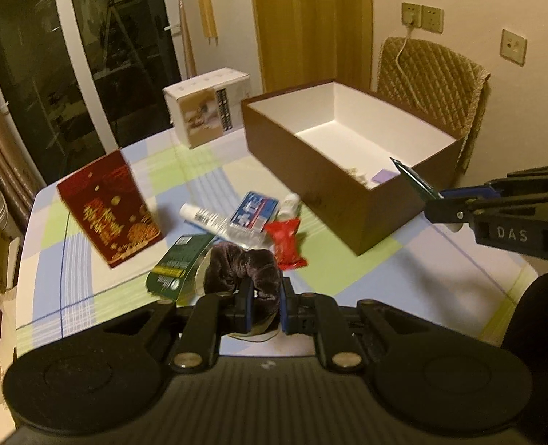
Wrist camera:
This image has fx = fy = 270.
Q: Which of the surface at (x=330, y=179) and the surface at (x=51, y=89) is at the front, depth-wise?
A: The surface at (x=330, y=179)
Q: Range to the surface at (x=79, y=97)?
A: Roughly 129.6 centimeters
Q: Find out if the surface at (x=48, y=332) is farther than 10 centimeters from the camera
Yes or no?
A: Yes
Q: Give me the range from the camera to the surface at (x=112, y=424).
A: Roughly 3.5 centimeters
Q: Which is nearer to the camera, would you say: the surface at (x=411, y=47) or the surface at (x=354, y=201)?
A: The surface at (x=354, y=201)
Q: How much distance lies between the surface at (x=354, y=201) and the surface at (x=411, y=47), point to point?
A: Roughly 77.8 centimeters
